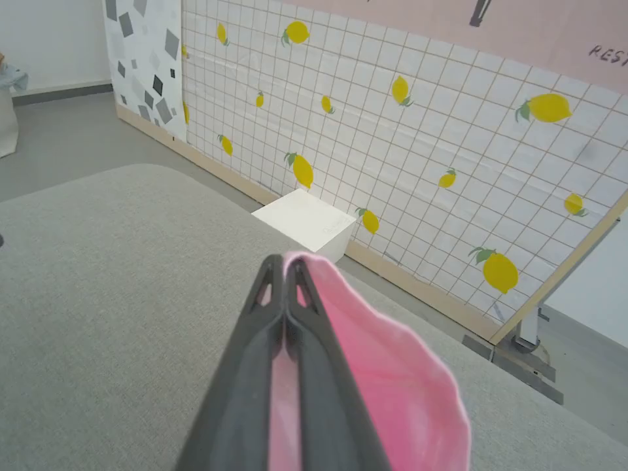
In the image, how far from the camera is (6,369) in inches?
9.76

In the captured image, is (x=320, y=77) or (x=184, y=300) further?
(x=320, y=77)

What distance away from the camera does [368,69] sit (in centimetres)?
77.4

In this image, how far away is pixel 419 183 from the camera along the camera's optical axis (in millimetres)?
825

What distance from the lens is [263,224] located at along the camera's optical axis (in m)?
0.51

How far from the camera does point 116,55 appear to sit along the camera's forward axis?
50.20 inches

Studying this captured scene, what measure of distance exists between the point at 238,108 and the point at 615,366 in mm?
1297

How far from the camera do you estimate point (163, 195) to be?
19.83 inches

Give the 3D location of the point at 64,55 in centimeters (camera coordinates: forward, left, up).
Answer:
(147.9, 127.4, 92.8)

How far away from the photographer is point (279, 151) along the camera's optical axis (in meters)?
1.02

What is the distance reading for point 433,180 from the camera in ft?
2.64

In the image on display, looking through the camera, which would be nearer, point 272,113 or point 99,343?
point 99,343

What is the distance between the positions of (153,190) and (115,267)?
0.19 meters

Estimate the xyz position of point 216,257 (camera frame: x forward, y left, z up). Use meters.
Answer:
(0.415, 0.127, -0.029)

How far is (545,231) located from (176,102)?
3.994ft

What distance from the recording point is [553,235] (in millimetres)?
718

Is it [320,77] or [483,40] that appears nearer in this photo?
[483,40]

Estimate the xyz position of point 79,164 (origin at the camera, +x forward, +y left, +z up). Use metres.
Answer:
(1.151, 0.912, 0.278)

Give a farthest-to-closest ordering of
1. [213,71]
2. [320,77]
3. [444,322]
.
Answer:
[213,71] → [444,322] → [320,77]

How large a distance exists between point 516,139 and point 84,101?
6.440 ft

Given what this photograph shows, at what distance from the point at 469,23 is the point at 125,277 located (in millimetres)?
743

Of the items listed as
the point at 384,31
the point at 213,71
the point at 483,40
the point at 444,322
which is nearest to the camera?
the point at 483,40

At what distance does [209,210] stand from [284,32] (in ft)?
2.01
